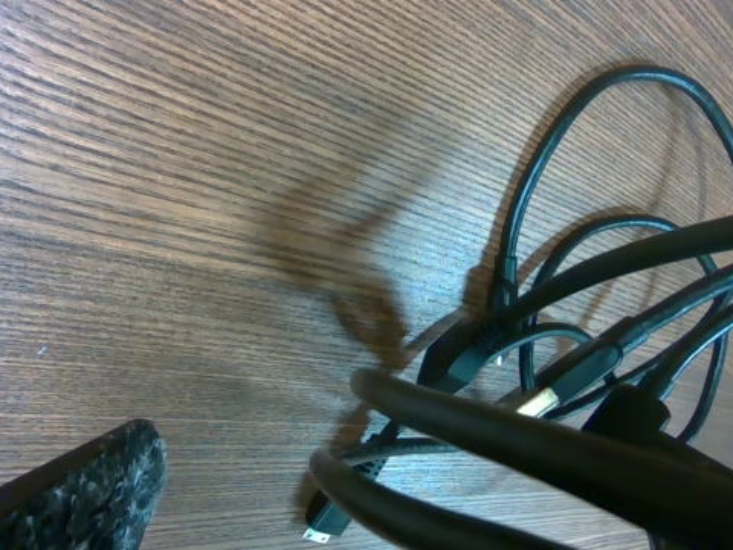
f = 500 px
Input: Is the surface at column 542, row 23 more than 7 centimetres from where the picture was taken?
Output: Yep
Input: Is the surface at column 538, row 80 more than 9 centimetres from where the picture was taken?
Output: Yep
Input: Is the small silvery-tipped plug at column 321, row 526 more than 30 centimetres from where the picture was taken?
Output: Nope
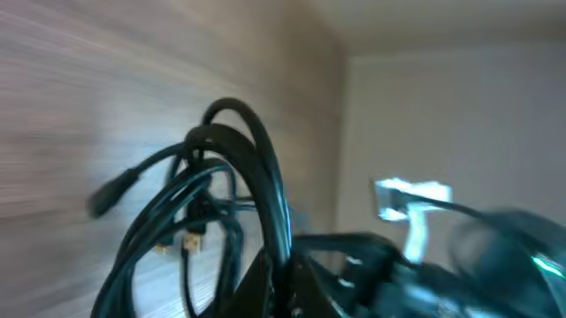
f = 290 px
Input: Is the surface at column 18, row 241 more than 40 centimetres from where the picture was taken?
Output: Nope
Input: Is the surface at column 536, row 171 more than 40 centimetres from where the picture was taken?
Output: Yep
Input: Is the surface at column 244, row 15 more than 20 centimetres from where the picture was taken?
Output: Yep
